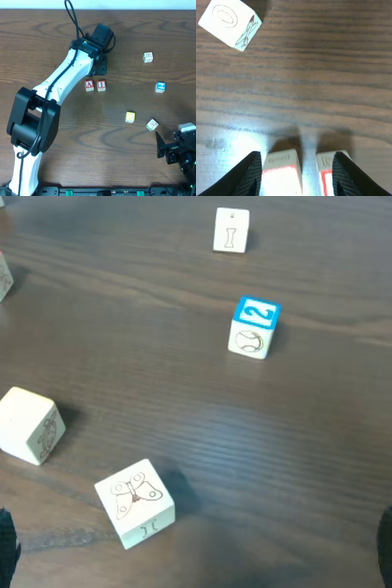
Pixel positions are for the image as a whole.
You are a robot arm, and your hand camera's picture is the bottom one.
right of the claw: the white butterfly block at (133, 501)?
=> no
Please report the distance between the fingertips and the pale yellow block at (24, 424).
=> It's 14.2 cm.
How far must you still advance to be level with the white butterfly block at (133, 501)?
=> 7.3 cm ahead.
